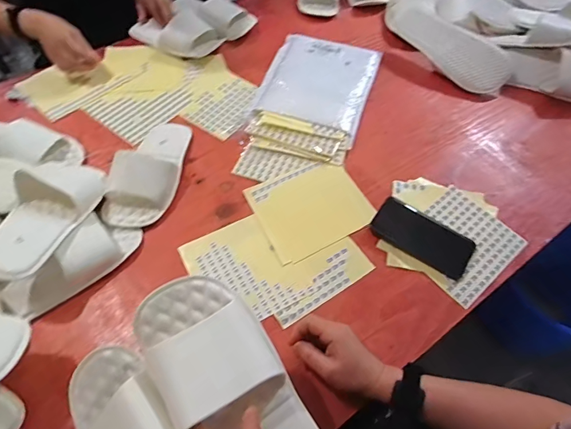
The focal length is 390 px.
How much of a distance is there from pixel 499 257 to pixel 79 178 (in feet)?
2.234

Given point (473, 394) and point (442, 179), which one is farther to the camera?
point (442, 179)

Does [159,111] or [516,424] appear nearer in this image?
[516,424]

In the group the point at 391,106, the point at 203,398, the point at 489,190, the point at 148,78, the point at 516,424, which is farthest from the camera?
the point at 148,78

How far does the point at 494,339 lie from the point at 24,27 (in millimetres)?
1289

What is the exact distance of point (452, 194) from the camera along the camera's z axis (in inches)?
26.19

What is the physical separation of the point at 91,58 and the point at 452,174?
0.761m

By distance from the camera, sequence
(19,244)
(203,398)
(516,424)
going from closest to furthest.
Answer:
(203,398) < (516,424) < (19,244)

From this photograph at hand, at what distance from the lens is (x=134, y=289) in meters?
0.595

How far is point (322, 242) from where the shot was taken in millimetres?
623

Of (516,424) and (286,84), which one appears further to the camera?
(286,84)

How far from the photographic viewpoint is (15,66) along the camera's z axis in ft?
5.453

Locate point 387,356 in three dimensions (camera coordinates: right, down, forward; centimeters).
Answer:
(14.2, 19.8, 53.1)

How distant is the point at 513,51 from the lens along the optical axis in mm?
794

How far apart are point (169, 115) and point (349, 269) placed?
18.75 inches

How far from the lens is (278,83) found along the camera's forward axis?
827 millimetres

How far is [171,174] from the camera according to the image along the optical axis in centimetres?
67.3

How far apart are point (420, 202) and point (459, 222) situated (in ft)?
0.235

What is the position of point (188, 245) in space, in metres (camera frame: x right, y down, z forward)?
(-0.152, 0.049, 0.628)

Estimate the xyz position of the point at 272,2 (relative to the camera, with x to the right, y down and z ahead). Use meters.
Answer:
(-0.029, -0.528, 0.998)

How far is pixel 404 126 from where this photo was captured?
0.739 metres

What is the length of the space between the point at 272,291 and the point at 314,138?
303 mm

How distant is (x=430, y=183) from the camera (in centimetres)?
68.1
